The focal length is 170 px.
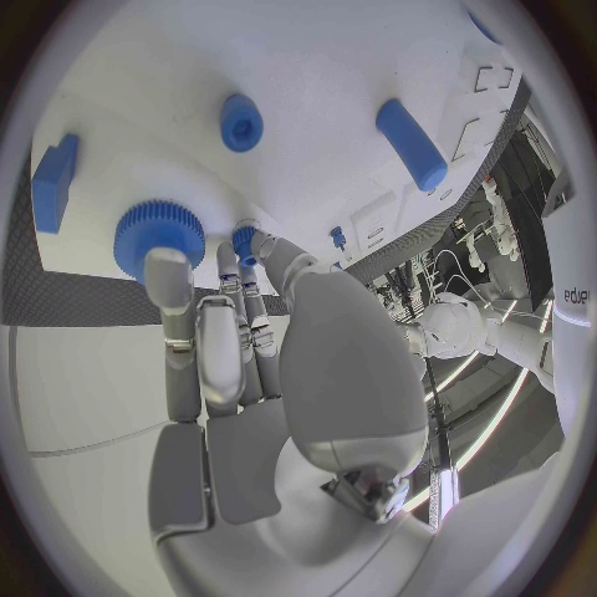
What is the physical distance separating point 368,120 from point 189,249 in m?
0.119

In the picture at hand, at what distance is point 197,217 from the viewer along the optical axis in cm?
9.1

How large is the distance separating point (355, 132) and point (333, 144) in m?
0.013

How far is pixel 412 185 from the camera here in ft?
0.446

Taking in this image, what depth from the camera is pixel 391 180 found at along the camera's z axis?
4.89 inches

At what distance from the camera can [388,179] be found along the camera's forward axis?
0.401ft

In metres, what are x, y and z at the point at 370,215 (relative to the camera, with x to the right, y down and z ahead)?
(0.086, -0.074, 0.167)

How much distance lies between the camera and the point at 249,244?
11.7 cm

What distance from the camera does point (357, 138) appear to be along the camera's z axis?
72 mm

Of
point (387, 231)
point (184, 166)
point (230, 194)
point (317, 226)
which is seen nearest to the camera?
point (184, 166)

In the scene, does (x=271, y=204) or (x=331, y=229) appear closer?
(x=271, y=204)

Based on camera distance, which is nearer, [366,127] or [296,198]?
[366,127]

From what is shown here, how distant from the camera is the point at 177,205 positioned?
7.5cm

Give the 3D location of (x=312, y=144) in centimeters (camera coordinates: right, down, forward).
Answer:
(1.1, -6.3, 7.2)

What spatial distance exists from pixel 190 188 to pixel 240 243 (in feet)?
0.158

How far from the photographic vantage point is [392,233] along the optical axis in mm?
233

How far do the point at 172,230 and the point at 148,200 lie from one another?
0.064 feet

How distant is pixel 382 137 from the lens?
72 millimetres

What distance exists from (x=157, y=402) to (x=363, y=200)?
1.194 metres

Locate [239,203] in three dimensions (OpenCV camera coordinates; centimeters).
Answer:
(-3.4, -4.8, 9.7)

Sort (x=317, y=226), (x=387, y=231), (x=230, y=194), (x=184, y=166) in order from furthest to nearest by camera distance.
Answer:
(x=387, y=231)
(x=317, y=226)
(x=230, y=194)
(x=184, y=166)

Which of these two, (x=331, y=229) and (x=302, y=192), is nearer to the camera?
(x=302, y=192)

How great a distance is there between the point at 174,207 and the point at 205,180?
21mm
